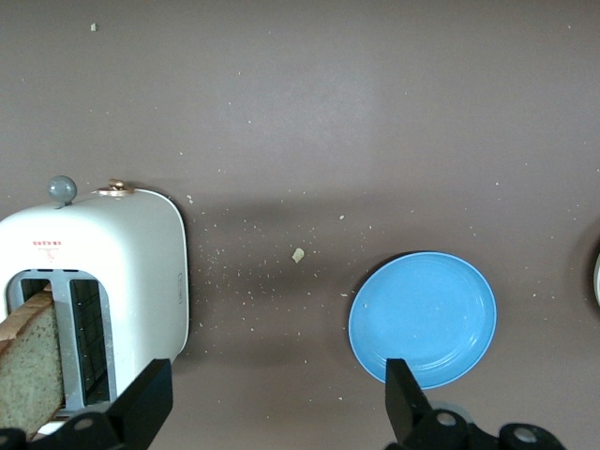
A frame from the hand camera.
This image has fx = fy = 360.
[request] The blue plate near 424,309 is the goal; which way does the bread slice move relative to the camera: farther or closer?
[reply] Farther
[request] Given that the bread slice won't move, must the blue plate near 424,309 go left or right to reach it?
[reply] Left
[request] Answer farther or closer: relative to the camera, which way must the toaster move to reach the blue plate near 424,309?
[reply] Farther
